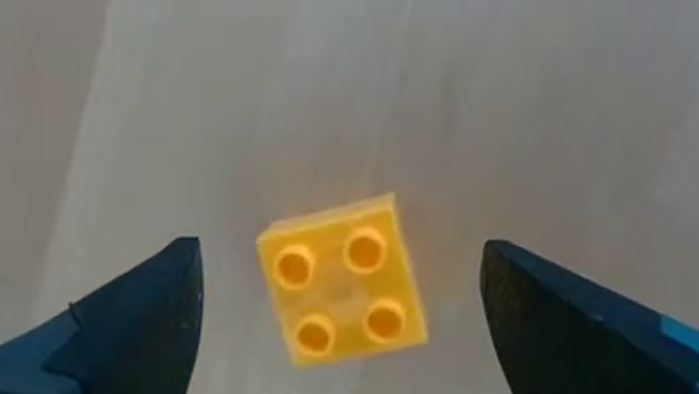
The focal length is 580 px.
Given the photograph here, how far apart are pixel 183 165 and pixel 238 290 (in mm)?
36

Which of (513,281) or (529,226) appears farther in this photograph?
(529,226)

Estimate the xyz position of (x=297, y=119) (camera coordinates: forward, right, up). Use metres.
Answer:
(0.143, -0.014, 0.019)

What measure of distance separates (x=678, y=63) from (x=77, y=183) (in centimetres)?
15.1

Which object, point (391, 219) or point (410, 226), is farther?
point (410, 226)

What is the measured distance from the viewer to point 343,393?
0.154 m

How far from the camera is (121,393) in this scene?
7.0 centimetres

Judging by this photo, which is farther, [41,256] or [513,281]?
[41,256]

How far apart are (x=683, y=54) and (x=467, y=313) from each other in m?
0.076

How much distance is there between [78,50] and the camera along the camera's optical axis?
0.146m

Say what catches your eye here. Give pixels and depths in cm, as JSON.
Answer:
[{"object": "yellow four-stud block", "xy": [341, 279], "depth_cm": 12.5}]

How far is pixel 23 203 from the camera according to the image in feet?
0.507

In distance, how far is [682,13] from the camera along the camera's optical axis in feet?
0.429

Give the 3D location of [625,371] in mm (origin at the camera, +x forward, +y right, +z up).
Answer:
(73, 33, -21)

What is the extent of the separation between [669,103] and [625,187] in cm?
2.1

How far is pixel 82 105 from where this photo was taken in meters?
0.148

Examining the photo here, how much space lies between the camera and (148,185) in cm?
15.0

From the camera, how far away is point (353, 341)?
128mm
